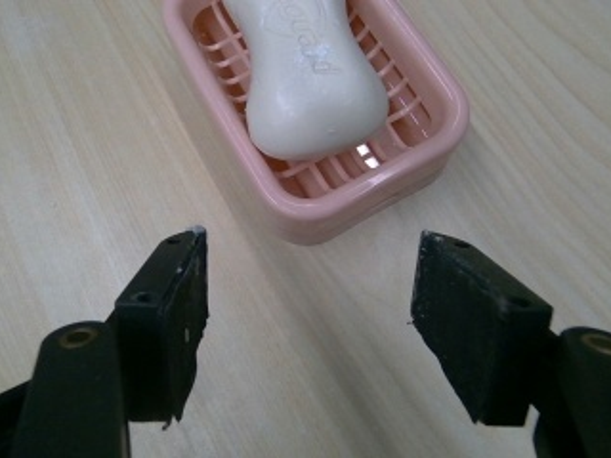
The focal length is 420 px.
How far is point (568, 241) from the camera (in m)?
0.170
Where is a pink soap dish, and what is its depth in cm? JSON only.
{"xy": [430, 119], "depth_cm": 16.6}
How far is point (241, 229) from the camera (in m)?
0.179
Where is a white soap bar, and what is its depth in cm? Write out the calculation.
Pixel: (317, 107)
Edges: (251, 83), (367, 61)
Span in pixels = sqrt((367 - 251)^2 + (83 - 61)^2) = 118 px
Physical span ≈ 4.1 cm
Distance from the camera = focal length * physical span / span in pixels = 420 * 4.1 / 118 = 14.6 cm
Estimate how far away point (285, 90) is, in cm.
14.2
